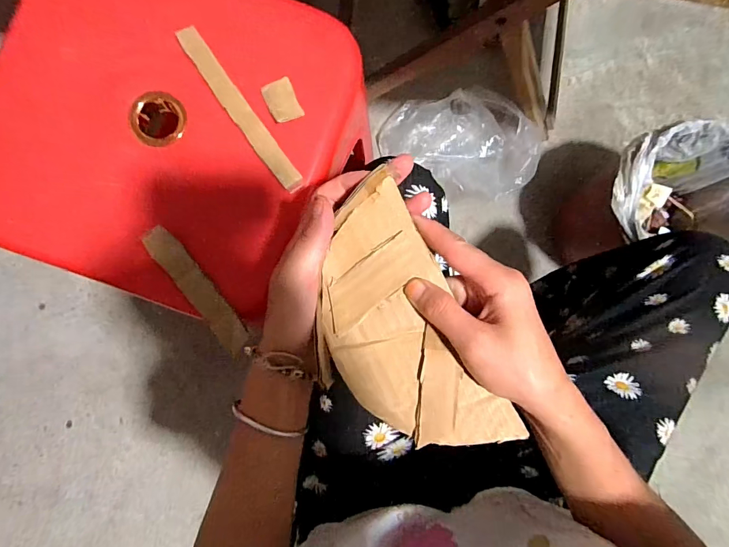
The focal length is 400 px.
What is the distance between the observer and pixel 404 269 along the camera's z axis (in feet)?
0.88

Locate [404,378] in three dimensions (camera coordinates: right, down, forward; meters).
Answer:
(0.027, 0.070, 0.265)

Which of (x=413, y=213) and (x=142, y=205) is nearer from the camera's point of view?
(x=413, y=213)

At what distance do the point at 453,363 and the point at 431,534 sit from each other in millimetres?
140

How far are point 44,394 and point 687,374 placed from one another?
1028 mm

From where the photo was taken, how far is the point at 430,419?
256 mm

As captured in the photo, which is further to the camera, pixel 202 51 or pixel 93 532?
pixel 93 532

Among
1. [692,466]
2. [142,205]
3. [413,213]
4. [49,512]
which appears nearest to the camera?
[413,213]

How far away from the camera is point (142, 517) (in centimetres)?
78.8

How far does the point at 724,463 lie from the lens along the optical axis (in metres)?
0.88

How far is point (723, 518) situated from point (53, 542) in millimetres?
1390

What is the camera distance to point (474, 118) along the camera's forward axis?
0.78 m

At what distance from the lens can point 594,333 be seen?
46.1 cm

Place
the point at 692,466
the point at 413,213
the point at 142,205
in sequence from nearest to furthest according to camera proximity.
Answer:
the point at 413,213, the point at 142,205, the point at 692,466

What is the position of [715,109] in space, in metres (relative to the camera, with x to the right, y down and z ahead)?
(0.827, -0.387, 0.940)

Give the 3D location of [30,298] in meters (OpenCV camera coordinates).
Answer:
(-0.655, 0.048, 0.782)

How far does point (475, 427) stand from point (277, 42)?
13.94 inches

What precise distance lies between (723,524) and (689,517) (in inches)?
3.19

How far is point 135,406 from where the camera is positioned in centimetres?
79.1

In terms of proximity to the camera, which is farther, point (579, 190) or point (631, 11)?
point (631, 11)

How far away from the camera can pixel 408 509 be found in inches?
12.22

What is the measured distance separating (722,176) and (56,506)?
1376mm

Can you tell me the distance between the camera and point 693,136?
0.64 metres
